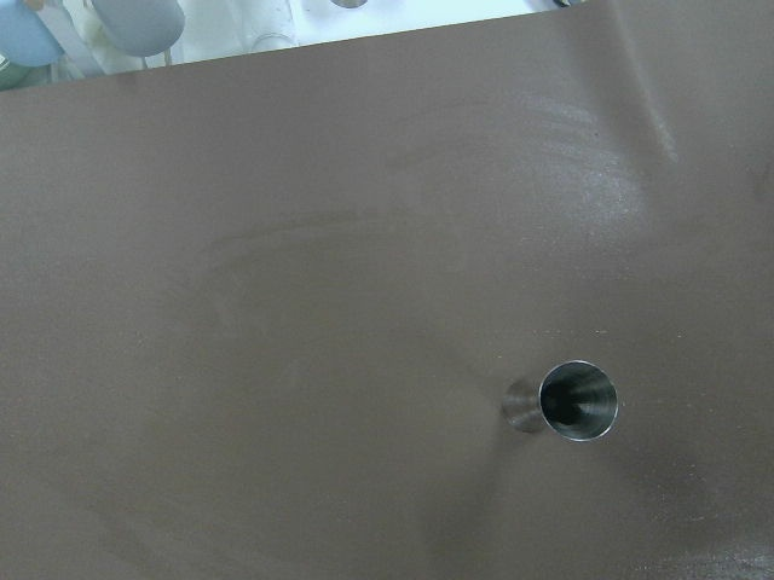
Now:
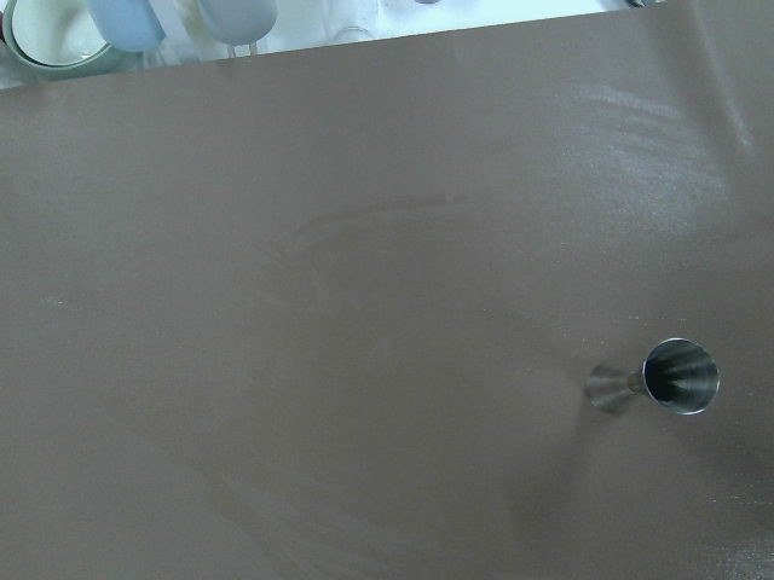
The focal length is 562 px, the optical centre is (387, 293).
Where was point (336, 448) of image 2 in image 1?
[242, 481]
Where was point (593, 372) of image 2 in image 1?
[508, 391]
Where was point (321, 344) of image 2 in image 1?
[226, 372]
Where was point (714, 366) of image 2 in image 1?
[613, 389]
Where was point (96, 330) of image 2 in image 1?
out of view
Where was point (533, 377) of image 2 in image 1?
[448, 398]
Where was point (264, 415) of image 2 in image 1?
[165, 448]
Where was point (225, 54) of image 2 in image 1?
[136, 65]
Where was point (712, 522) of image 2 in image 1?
[633, 542]
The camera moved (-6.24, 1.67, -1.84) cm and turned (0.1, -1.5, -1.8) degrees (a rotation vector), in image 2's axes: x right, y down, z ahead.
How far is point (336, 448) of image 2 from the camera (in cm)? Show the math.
In image 1: (242, 481)
Lens distortion: small
With the camera's turn undone = (242, 481) rotated by (-0.1, 1.5, 1.8) degrees = (252, 476)
Parallax in x = 252 − 336 = -84 px
Pixels from centre = 252 − 387 = -135 px
Depth = (focal length × move right − pixels from centre × move ahead) / parallax = (562 × (-6.24) − (-135) × (-1.84)) / (-84) = (-3506.88 − 248.4) / (-84) = -3755.28 / (-84) = 44.7 cm
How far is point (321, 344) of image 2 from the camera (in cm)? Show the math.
In image 1: (226, 372)
Lens distortion: small
With the camera's turn undone = (226, 372) rotated by (-0.1, 1.5, 1.8) degrees = (239, 368)
Parallax in x = 239 − 321 = -82 px
Pixels from centre = 239 − 387 = -148 px
Depth = (focal length × move right − pixels from centre × move ahead) / parallax = (562 × (-6.24) − (-148) × (-1.84)) / (-82) = (-3506.88 − 272.32) / (-82) = -3779.2 / (-82) = 46.1 cm
